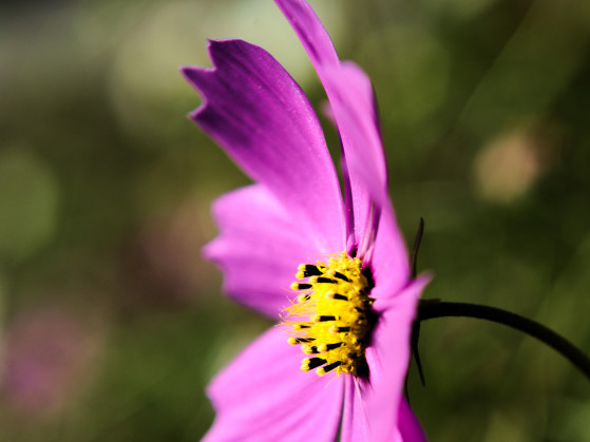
Question: Give me the depth of the flower disc florets. Roughly is fine. Reply in plain English.
Answer: From the viewpoint of this photo, the flower disc florets are 15 centimeters away.

Question: Let me check the distance from the flower disc florets at pixel <331, 314> to the flower stem at pixel <576, 361>. Roughly is fine. Reply in plain English.
Answer: Taking depth into account, the flower disc florets at pixel <331, 314> and the flower stem at pixel <576, 361> are 4 centimeters apart.

Question: How far away does the spot at <234, 107> sit from the point where this was shot? Roughly is fine. Reply in plain English.
Answer: The camera depth at the spot at <234, 107> is 15 centimeters.

Question: Who's closer to the camera, the spot at <277, 100> or the flower stem at pixel <576, 361>? Reply in plain English.
Answer: Checking the spot at <277, 100> against the flower stem at pixel <576, 361>, the one with less depth is the flower stem at pixel <576, 361>.

